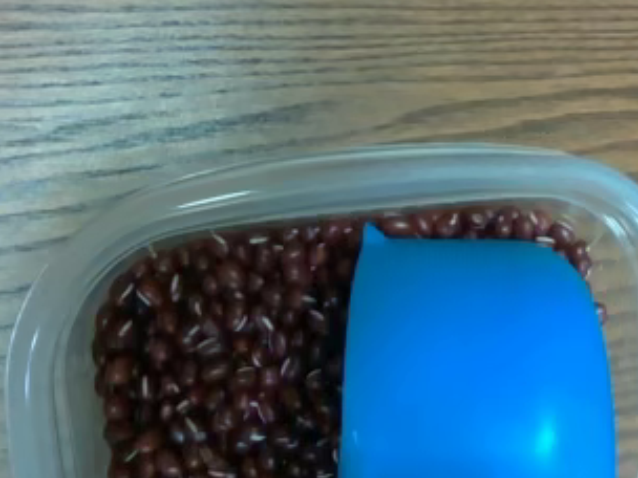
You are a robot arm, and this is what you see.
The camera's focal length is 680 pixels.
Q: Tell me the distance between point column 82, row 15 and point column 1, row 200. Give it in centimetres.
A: Around 5.7 centimetres.
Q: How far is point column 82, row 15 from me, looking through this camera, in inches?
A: The depth is 7.8 inches.
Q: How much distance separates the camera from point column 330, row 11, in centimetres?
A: About 21.6 centimetres.
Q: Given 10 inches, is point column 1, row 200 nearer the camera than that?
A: Yes.
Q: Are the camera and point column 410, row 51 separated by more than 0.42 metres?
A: No.
